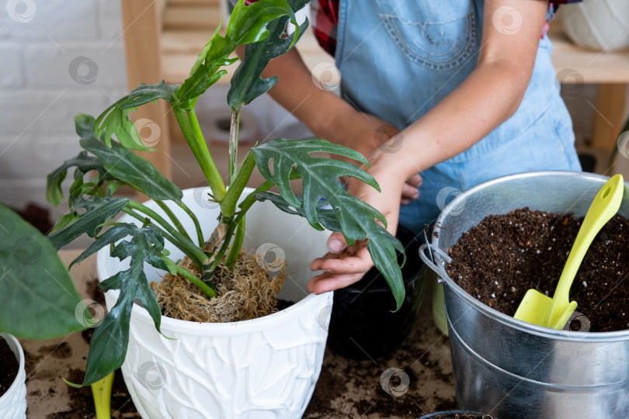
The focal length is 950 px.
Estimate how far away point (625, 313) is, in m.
0.992
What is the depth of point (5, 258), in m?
0.769
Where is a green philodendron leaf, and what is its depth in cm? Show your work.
Position in the image: (332, 194)
Edge pixels: (275, 140), (404, 295)
Size in pixels = √((404 - 275)² + (295 - 140)²) = 202 px
True size ≈ 18.2 cm
Depth = focal length × true size / size in pixels = 950 × 18.2 / 202 = 85.6 cm
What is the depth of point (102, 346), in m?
0.816
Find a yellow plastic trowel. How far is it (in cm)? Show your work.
Position in the image: (583, 240)
Edge pixels: (536, 323), (620, 176)
Size in pixels = √((620 - 536)² + (323 - 176)²) = 169 px
True size ≈ 17.9 cm
Depth = focal length × true size / size in pixels = 950 × 17.9 / 169 = 100.6 cm
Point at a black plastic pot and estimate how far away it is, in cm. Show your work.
Position in the image: (374, 309)
Edge pixels: (343, 355), (419, 242)
Size in pixels = √((419 - 343)² + (355 - 242)²) = 136 px
True size ≈ 15.6 cm
Depth = focal length × true size / size in pixels = 950 × 15.6 / 136 = 109.0 cm
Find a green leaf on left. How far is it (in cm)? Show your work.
Position in the image: (129, 294)
Edge pixels: (96, 381), (149, 224)
Size in pixels = √((149 - 96)² + (381 - 224)²) = 166 px
True size ≈ 14.4 cm
Depth = focal length × true size / size in pixels = 950 × 14.4 / 166 = 82.4 cm
